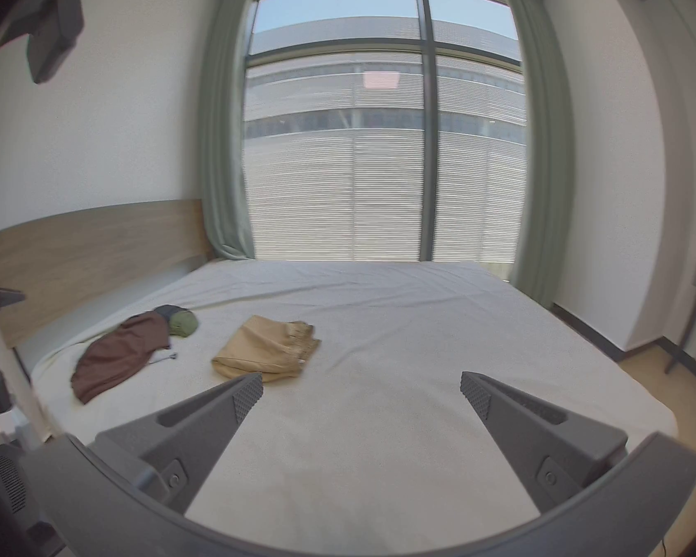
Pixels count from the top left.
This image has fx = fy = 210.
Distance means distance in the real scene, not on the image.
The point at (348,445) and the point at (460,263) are 135.8 centimetres apart.
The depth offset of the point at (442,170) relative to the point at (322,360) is 72.5 centimetres.
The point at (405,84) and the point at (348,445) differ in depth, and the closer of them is the point at (348,445).
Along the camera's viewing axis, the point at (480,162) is 119.9 centimetres out.
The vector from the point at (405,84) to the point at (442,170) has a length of 69.8 centimetres.
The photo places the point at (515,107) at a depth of 100.1 centimetres.
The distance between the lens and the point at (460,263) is 135.8 centimetres.
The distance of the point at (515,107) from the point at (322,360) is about 200.2 centimetres.
